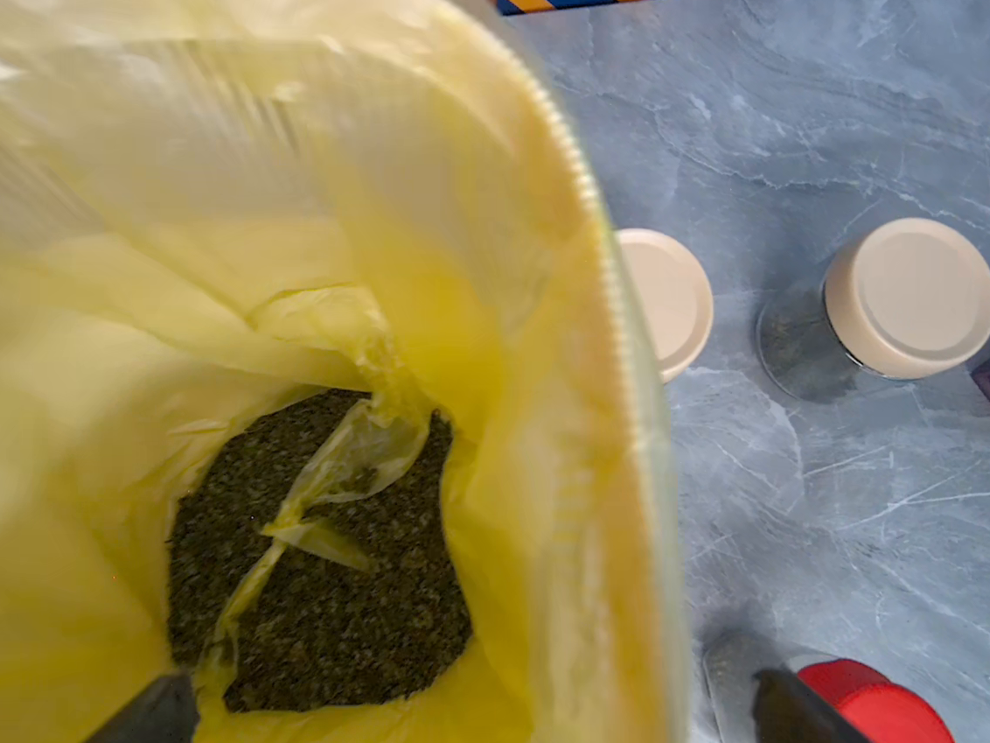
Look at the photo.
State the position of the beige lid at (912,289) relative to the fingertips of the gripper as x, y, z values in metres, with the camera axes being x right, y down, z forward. 0.239, -0.093, 0.226
